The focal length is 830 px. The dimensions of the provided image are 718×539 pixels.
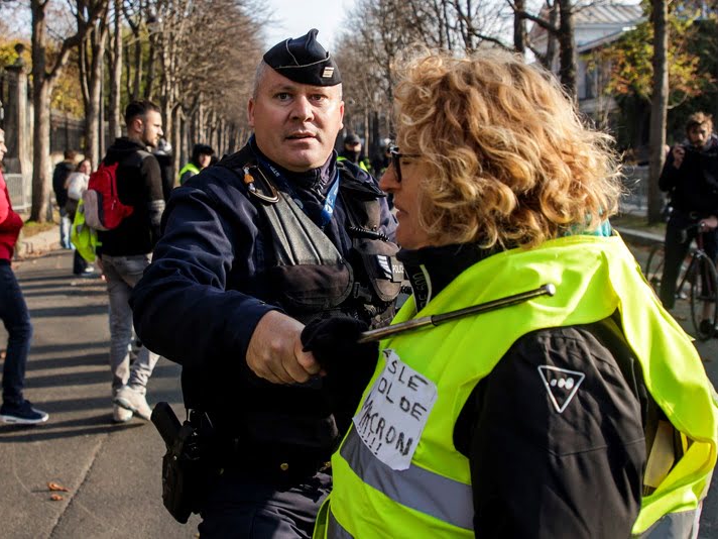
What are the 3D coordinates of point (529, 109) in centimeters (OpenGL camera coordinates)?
(31, 29, -150)

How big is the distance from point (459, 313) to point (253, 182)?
102cm

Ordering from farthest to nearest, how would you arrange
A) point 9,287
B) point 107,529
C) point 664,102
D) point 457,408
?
1. point 664,102
2. point 9,287
3. point 107,529
4. point 457,408

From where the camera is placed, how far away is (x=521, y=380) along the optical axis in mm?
1268

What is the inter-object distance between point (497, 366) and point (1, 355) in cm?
709

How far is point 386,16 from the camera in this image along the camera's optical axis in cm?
4214

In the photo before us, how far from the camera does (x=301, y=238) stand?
224cm

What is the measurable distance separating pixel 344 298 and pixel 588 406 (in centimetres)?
107

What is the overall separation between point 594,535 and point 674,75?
34.5m

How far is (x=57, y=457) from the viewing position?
4936mm

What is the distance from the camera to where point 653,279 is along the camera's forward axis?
974cm

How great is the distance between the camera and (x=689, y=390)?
1.34 meters

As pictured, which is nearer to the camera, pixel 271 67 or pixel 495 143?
pixel 495 143

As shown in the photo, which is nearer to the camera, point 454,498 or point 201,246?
point 454,498

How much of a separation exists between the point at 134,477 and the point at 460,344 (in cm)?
373

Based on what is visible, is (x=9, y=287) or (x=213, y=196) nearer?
(x=213, y=196)

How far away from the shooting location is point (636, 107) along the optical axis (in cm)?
4671

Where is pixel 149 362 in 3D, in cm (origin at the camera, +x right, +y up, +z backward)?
(-142, -63, -561)

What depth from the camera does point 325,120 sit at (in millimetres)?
2497

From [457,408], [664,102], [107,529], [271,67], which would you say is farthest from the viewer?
[664,102]

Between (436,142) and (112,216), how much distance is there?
179 inches

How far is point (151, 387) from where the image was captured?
6.40m

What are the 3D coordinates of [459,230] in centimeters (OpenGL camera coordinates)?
(18, 7, -152)
